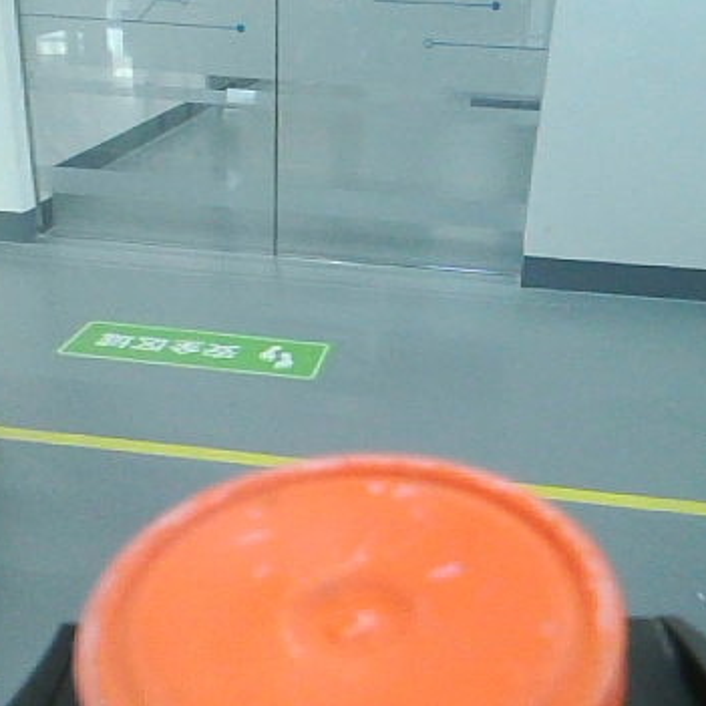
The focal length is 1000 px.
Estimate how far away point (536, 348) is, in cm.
296.4
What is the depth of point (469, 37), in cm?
318.8
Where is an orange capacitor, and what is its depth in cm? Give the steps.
Location: (355, 690)
Endpoints: (77, 693), (624, 693)
Size in pixels = 624 − 77 = 547 px
True size ≈ 4.3 cm
Depth = focal length × true size ÷ size in pixels = 1000 × 4.3 ÷ 547 = 7.9 cm
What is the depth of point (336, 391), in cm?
265.8
